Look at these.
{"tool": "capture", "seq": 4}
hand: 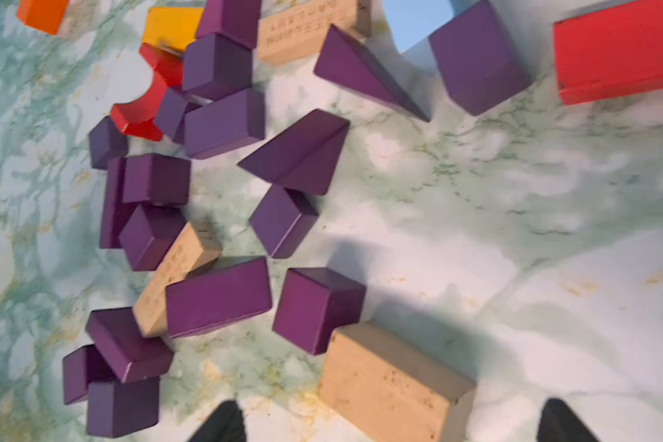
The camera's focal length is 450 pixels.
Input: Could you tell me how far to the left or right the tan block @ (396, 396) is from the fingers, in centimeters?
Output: Right 0.6 cm
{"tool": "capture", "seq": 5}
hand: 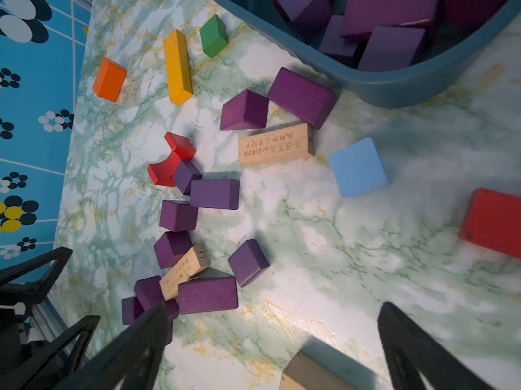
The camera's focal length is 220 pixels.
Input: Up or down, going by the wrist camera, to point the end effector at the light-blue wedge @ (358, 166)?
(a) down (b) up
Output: b
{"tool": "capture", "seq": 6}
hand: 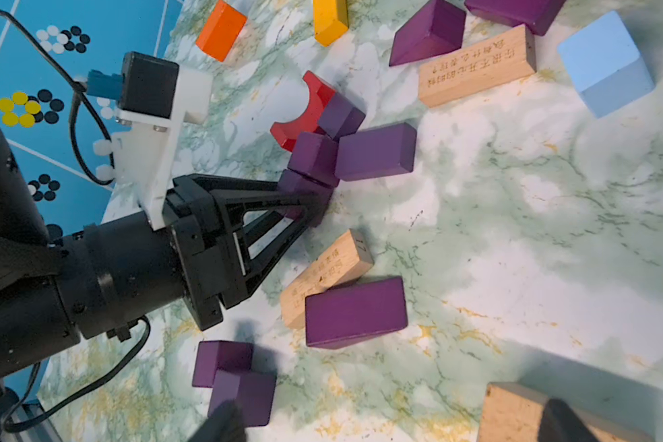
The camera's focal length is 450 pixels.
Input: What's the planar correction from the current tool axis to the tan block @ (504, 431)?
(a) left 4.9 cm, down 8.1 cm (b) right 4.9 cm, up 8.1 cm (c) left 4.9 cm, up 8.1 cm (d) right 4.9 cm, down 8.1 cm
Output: d
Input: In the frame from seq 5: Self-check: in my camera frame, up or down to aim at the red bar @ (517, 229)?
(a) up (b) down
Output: a
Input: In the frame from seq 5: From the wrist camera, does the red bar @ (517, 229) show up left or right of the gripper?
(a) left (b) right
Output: b
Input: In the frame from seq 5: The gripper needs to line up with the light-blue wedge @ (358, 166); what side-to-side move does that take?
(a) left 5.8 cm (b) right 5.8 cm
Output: b
